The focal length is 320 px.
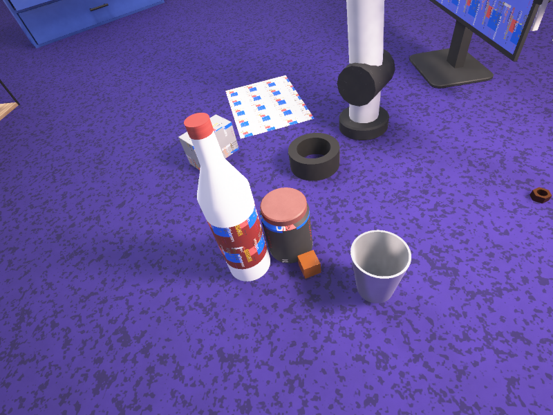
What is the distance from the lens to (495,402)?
393 mm

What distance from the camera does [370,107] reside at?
2.425ft

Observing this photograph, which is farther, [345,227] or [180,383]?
[345,227]

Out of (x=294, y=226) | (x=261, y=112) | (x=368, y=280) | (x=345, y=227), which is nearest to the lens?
(x=368, y=280)

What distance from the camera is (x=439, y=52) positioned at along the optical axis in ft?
3.32

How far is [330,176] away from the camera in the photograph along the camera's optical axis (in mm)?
710

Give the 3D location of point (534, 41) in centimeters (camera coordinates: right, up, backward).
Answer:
(80.4, 51.8, -99.1)

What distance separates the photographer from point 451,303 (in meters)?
0.48

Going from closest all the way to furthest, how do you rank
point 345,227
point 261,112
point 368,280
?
1. point 368,280
2. point 345,227
3. point 261,112

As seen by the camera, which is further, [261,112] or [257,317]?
[261,112]

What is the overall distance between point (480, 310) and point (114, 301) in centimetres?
60.1

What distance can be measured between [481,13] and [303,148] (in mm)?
538

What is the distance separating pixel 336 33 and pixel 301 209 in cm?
105.3

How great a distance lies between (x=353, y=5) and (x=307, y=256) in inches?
18.88

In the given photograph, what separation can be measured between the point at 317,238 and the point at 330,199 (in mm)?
103

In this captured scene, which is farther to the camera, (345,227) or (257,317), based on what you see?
(345,227)

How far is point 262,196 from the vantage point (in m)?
0.70

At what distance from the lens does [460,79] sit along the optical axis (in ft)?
2.91

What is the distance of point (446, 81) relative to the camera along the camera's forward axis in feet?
2.91

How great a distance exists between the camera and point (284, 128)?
0.86m

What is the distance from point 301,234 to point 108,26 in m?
1.97

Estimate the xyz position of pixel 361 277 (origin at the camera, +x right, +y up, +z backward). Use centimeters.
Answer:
(12.0, -9.8, -44.7)

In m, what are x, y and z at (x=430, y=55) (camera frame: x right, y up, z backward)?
(0.485, 0.479, -1.004)
